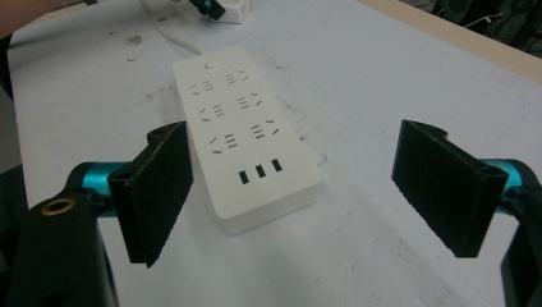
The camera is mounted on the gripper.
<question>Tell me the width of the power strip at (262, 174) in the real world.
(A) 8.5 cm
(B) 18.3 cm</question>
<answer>A</answer>
